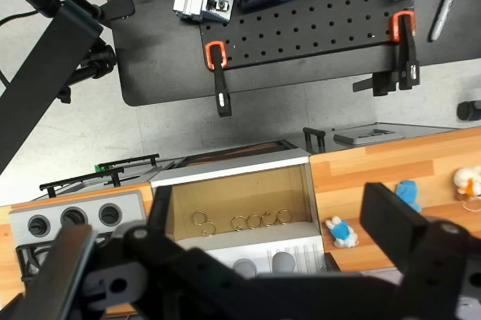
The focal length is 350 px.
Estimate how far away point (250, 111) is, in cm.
127.7
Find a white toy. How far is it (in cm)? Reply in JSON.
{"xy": [346, 238], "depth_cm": 68.4}
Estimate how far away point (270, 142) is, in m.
1.21
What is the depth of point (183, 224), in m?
0.84
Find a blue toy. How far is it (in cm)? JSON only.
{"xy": [407, 187], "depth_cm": 66.9}
